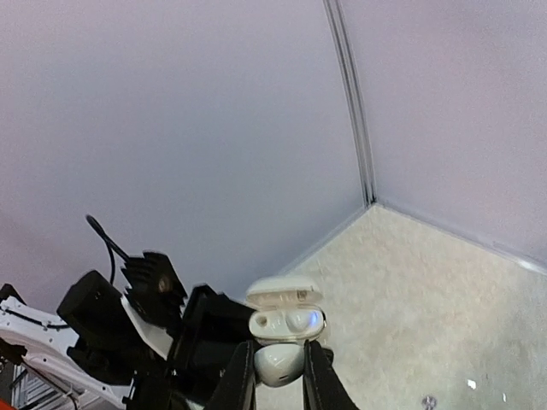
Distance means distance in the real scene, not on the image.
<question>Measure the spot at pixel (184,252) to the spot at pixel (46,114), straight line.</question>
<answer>about 38.7 cm</answer>
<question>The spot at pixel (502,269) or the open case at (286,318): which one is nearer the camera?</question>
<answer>the open case at (286,318)</answer>
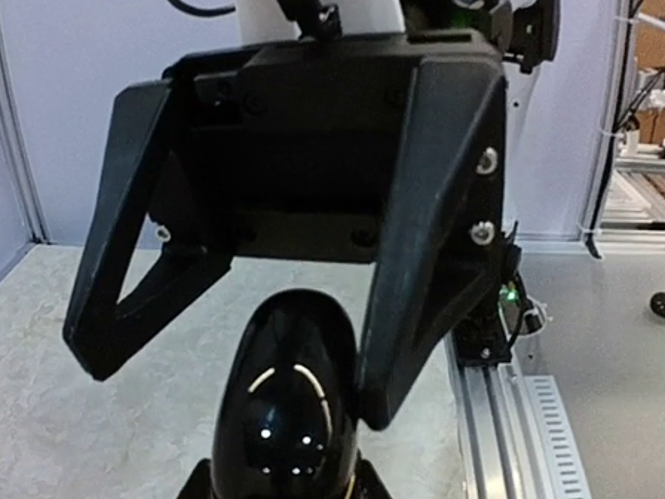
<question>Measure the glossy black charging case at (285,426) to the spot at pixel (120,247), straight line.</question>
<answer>about 6.4 cm</answer>
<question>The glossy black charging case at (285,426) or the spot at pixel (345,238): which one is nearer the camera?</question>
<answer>the glossy black charging case at (285,426)</answer>
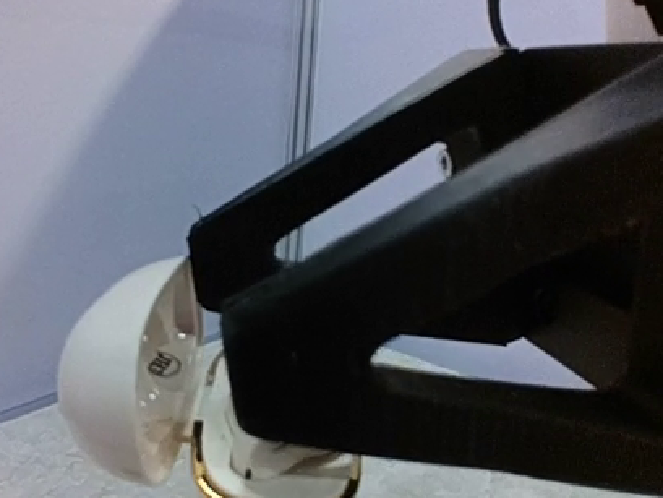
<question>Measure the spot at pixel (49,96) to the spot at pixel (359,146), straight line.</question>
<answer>about 60.3 cm</answer>
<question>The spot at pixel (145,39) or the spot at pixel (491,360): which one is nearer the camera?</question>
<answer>the spot at pixel (145,39)</answer>
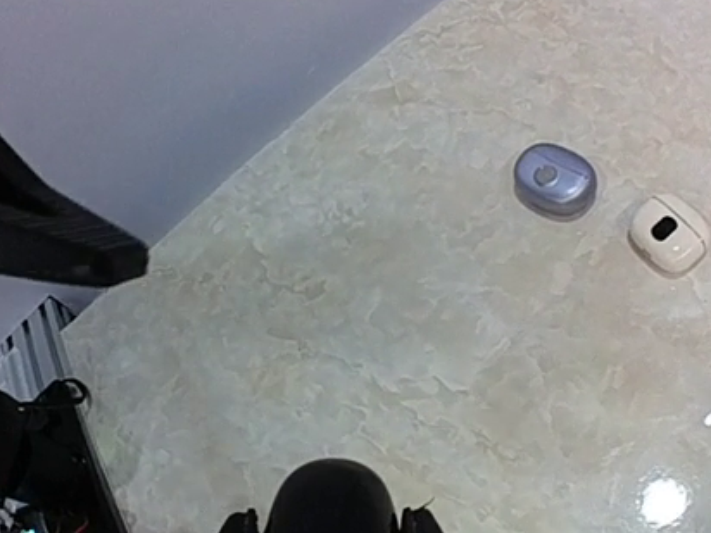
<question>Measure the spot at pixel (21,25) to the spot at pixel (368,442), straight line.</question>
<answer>about 42.8 cm</answer>
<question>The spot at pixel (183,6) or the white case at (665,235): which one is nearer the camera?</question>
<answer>the white case at (665,235)</answer>
